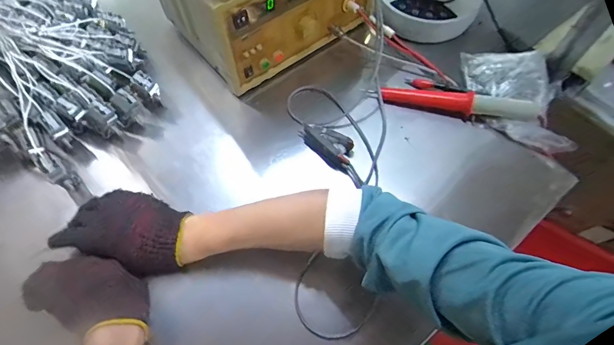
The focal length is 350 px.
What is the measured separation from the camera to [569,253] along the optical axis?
108.4 cm

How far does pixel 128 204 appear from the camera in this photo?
46.6 cm

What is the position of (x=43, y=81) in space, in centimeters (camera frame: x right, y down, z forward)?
(-41.8, -14.5, 55.6)

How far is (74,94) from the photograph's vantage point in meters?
0.546

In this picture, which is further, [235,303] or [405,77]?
[405,77]

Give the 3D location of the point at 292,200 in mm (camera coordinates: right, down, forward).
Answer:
(-17, 32, 408)

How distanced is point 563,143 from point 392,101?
0.287m

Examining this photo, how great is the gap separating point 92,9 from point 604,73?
3.341ft

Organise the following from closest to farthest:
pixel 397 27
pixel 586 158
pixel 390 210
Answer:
pixel 390 210 < pixel 397 27 < pixel 586 158

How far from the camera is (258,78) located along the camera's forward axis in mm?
616

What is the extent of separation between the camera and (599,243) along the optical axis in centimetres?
100.3

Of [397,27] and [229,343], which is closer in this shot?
[229,343]

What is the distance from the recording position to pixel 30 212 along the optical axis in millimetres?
495

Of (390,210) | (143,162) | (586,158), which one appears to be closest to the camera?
(390,210)

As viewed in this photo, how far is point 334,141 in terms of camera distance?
53.6 centimetres

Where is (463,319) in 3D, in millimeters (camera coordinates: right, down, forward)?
(131, 123, 292)

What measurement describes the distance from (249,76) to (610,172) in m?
0.836

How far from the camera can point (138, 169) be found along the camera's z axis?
0.553 metres

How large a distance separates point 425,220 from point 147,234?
33.6 cm

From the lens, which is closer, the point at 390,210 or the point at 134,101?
the point at 390,210

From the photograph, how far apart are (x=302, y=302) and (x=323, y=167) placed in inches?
7.86

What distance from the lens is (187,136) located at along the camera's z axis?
575mm

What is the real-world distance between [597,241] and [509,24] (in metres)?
0.675
